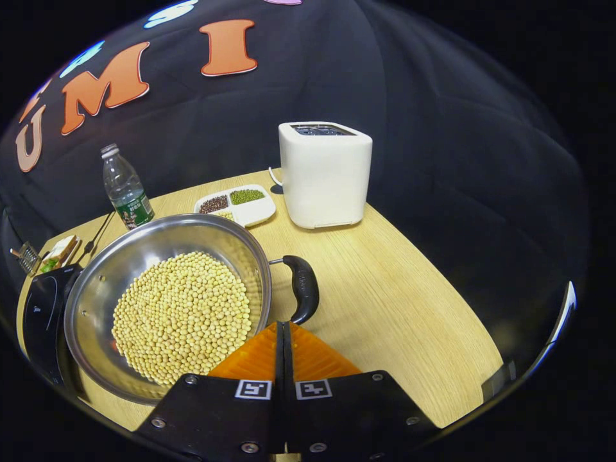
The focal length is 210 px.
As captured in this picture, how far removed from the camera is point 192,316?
0.587 feet

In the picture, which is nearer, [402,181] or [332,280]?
[332,280]

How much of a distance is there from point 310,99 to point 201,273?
0.64 m

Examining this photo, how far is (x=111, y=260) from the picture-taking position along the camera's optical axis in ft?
0.60

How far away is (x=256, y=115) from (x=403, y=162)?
498mm

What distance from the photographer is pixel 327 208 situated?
11.83 inches

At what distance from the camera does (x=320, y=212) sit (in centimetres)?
30.3

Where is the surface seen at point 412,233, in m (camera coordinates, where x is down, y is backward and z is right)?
(0.007, -0.700, 0.391)

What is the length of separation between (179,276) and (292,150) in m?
0.24

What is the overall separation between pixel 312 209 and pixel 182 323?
9.45 inches

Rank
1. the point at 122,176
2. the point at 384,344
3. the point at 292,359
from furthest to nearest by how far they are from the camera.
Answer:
1. the point at 122,176
2. the point at 384,344
3. the point at 292,359

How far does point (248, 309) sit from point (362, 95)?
724 mm

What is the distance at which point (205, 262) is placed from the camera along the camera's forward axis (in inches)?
9.38

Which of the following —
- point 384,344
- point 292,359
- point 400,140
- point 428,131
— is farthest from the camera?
point 400,140

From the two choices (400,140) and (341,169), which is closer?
(341,169)

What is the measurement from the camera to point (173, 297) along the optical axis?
194mm

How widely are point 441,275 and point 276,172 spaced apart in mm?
488

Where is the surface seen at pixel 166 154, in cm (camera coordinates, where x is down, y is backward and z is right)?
(-27.0, -47.2, -41.5)

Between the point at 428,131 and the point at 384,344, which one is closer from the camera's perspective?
the point at 384,344

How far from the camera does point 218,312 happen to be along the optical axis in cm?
18.7

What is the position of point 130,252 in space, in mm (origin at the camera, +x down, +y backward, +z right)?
(33, -207, -246)

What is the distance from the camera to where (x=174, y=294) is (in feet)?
0.65

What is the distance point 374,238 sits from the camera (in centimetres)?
31.8
